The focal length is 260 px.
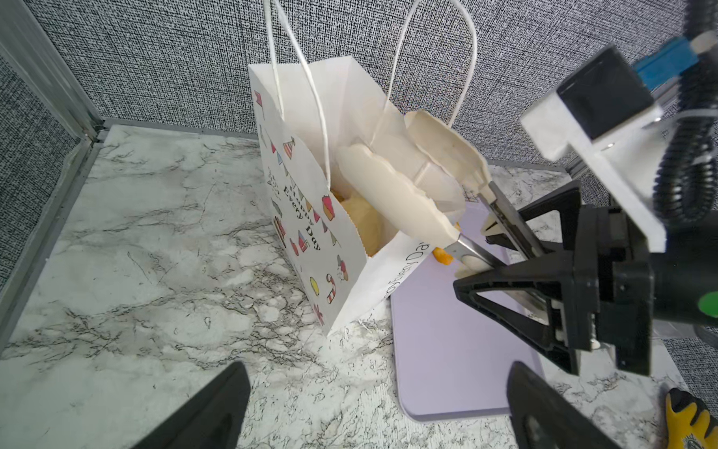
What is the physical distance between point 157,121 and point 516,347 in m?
0.79

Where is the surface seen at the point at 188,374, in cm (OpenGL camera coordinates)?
(-22.0, -18.2, -35.8)

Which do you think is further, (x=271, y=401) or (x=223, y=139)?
(x=223, y=139)

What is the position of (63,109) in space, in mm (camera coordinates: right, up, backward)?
(-507, 185, -492)

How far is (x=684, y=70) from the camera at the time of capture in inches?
4.21

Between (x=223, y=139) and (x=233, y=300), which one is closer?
(x=233, y=300)

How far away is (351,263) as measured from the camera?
21.7cm

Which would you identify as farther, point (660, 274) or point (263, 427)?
point (263, 427)

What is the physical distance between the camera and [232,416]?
87mm

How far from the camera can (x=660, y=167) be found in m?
0.11

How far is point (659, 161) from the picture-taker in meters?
0.12

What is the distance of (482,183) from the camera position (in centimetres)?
21.8

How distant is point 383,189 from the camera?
0.17 meters

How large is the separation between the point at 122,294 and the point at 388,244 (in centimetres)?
40.2

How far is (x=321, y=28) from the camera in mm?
450

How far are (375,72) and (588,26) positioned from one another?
0.41 m

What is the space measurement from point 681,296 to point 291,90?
333 mm

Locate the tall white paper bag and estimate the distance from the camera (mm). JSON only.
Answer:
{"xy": [313, 212], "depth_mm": 249}
